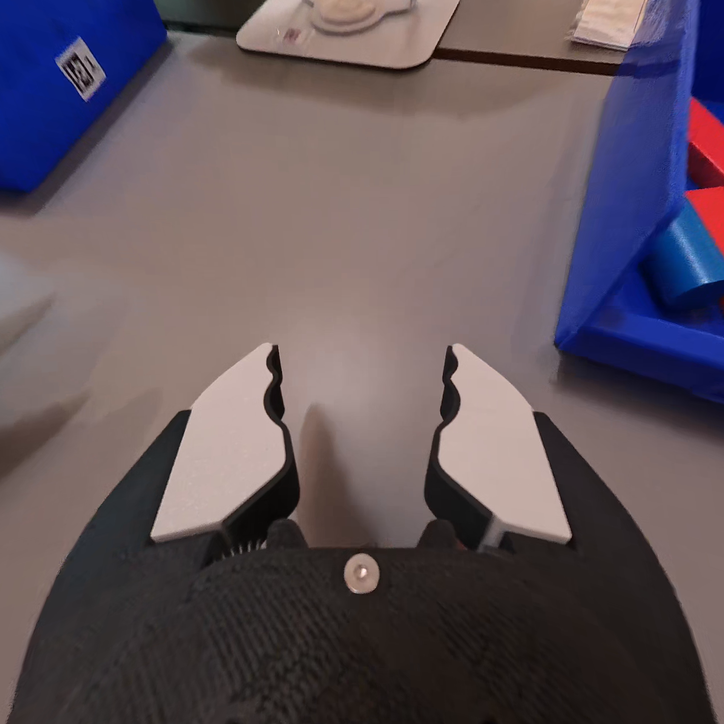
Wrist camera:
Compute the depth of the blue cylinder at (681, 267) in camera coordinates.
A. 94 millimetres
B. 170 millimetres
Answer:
B
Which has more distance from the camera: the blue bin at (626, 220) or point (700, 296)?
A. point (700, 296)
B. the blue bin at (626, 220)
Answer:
A
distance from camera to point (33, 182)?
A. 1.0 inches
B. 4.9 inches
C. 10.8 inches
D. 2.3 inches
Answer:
C
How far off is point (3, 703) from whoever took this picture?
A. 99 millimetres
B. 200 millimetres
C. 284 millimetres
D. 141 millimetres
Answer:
D
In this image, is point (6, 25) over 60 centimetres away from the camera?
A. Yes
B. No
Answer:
B
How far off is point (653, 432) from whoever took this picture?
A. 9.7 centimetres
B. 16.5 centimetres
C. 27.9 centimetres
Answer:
B
